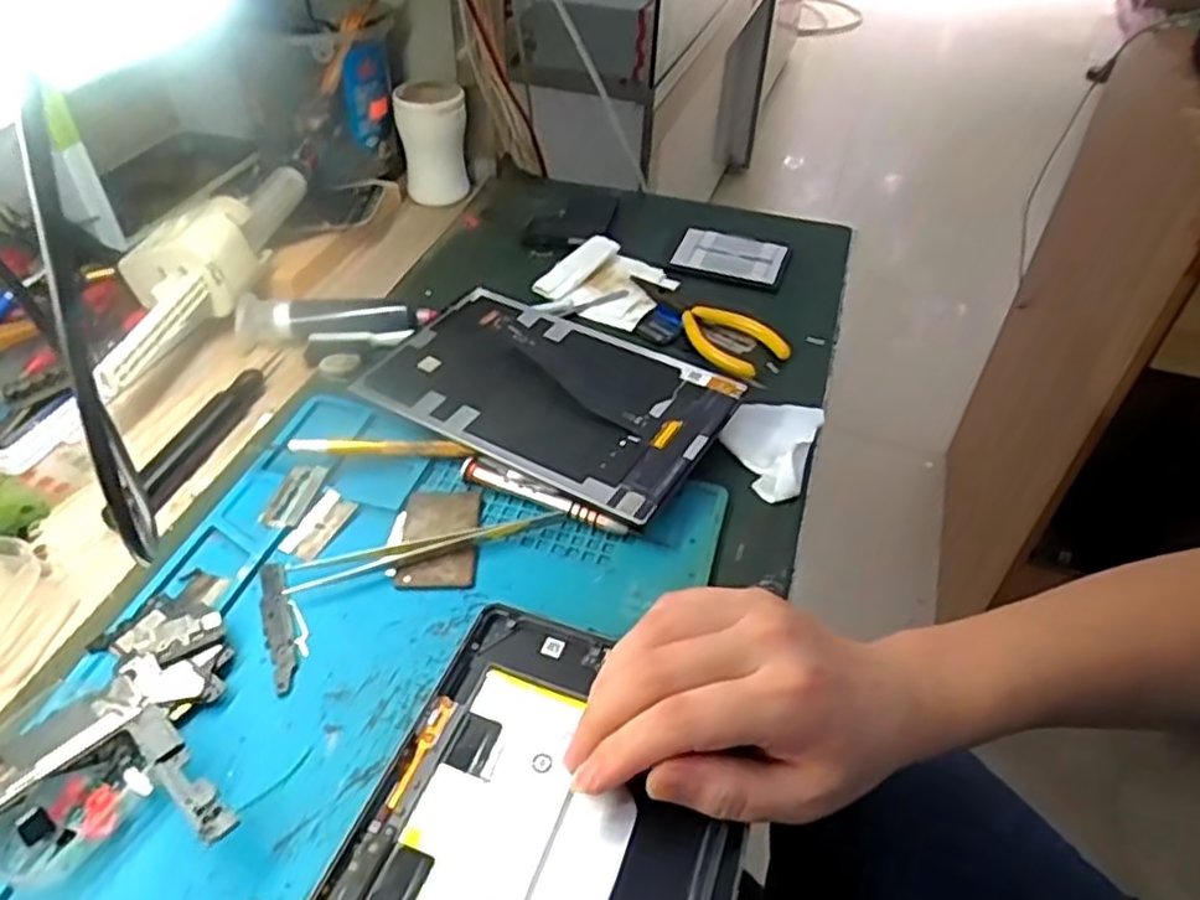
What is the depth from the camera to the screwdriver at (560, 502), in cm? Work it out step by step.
Edges: (461, 467), (639, 532)
Actual span across the line of sight ≈ 9.7 cm
Span in pixels = √((639 - 461)² + (532 - 467)²) = 189 px
Focal length ≈ 810 px
Distance = focal length × actual span / span in pixels = 810 × 9.7 / 189 = 41.6 cm
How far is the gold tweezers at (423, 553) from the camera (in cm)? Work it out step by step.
Edges: (285, 585), (562, 518)
Actual span across the line of sight ≈ 13.9 cm
Span in pixels = √((562 - 285)² + (585 - 518)²) = 285 px
Distance = focal length × actual span / span in pixels = 810 × 13.9 / 285 = 39.5 cm
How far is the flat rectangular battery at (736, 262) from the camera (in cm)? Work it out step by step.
Edges: (676, 246), (783, 270)
Actual span across the line of sight ≈ 8.0 cm
Span in pixels = √((783 - 676)² + (270 - 246)²) = 110 px
Distance = focal length × actual span / span in pixels = 810 × 8.0 / 110 = 58.9 cm
